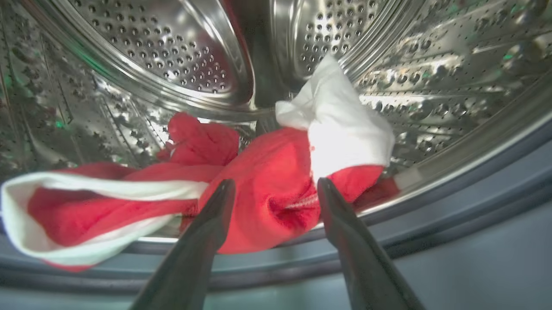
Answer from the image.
So how far away from us is pixel (x=336, y=290) in this picture? Answer in cm. Round it.
Answer: 13 cm, roughly.
Find the distance between pixel (x=111, y=296) and the camera. Answer in cm. Round it.
Answer: That's 13 cm.
Could you estimate how far pixel (x=126, y=281) is from the camera? Answer in cm. Round it.
Answer: Close to 13 cm.
What's the camera depth reading for pixel (x=325, y=264)? Answer in cm. Round it.
Answer: Estimated at 14 cm.
Tell me the distance between the camera and pixel (x=129, y=275). Answer in cm. Round it.
Answer: Its depth is about 14 cm.
How far away does pixel (x=304, y=272) sit from the point where this was shot? Answer in cm. Round it.
Answer: Depth: 15 cm.
Measure the straight-line distance from pixel (x=325, y=264) to pixel (x=129, y=275). Answer in cm. Round it.
Answer: approx 13 cm
From the camera, how far is pixel (x=302, y=249)? Answer in cm. Round it.
Answer: Estimated at 15 cm.
